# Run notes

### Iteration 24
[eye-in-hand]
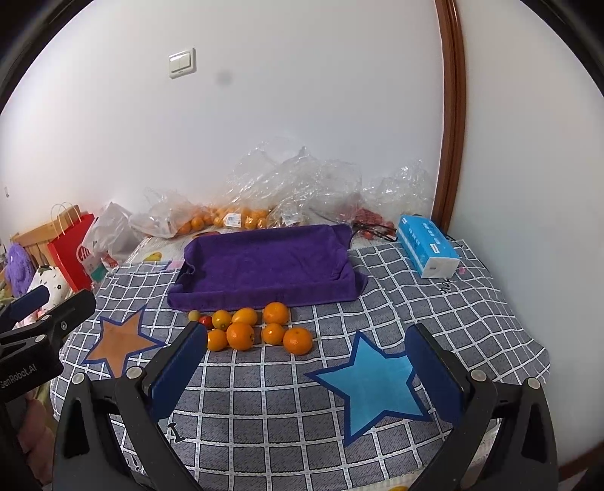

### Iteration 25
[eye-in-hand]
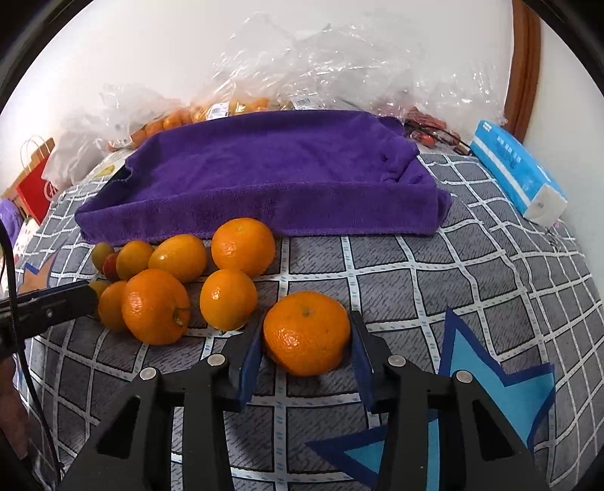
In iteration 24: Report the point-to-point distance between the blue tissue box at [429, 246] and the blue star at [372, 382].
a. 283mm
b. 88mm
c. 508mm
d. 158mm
a. 283mm
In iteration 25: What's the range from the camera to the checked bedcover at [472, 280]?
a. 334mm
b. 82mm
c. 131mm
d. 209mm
c. 131mm
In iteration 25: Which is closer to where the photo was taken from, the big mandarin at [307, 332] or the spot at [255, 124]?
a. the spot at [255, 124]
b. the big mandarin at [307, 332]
b. the big mandarin at [307, 332]
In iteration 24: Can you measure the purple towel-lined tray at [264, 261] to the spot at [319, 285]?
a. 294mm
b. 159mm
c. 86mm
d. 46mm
b. 159mm
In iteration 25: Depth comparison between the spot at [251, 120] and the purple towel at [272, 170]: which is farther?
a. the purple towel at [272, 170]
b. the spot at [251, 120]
b. the spot at [251, 120]
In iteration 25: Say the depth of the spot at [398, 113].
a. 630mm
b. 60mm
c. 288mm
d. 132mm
c. 288mm
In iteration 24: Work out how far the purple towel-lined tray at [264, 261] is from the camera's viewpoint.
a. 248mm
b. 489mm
b. 489mm
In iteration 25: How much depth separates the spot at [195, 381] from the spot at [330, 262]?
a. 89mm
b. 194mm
a. 89mm
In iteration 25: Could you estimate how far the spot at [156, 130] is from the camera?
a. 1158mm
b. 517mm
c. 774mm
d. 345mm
d. 345mm
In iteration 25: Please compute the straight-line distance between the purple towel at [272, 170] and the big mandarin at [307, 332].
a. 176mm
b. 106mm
a. 176mm
